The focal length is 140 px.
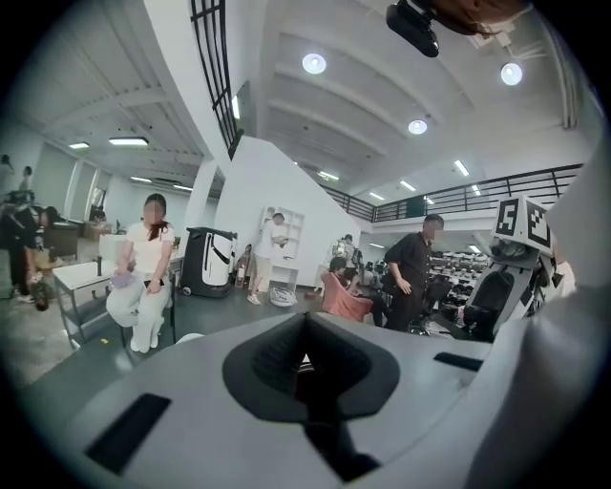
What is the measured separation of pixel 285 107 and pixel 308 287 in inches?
247.41

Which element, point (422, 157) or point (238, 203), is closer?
point (238, 203)

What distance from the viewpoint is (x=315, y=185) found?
3.767m

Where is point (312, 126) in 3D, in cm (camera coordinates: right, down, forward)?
(38.1, -462.1, 498.4)

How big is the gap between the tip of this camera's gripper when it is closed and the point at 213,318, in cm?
204.6

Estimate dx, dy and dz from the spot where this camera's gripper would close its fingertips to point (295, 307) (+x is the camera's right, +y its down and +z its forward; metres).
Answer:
(-0.152, 1.180, 2.396)

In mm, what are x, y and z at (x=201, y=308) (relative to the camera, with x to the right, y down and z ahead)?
(-1393, 938, 1641)

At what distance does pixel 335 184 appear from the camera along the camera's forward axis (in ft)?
26.222

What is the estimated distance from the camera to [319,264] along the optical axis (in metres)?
3.777

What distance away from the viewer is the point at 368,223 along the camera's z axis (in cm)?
601.5

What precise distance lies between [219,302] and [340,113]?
655.3 centimetres

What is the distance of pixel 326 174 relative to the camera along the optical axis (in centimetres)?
784.5

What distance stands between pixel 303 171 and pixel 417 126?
3.610 meters

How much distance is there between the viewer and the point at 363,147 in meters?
5.479

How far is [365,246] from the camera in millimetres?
6758

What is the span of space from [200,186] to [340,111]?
519.0 centimetres

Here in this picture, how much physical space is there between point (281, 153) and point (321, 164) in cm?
425.7

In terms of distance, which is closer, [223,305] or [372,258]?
[223,305]

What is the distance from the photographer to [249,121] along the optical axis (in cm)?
426.7

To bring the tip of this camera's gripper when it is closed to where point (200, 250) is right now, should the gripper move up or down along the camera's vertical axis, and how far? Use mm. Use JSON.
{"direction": "down", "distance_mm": 105}

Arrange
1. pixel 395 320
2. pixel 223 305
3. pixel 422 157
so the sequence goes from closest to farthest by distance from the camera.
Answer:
pixel 395 320 < pixel 223 305 < pixel 422 157

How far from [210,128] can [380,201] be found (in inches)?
344.98

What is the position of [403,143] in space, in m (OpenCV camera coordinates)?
(4.067, -3.922, 4.530)

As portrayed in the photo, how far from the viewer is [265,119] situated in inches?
188.16

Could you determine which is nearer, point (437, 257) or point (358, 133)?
point (437, 257)

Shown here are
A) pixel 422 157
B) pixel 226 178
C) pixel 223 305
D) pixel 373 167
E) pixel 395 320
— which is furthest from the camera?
pixel 373 167

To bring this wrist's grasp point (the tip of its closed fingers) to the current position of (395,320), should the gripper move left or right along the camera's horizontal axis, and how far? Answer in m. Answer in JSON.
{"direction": "right", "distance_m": 1.252}
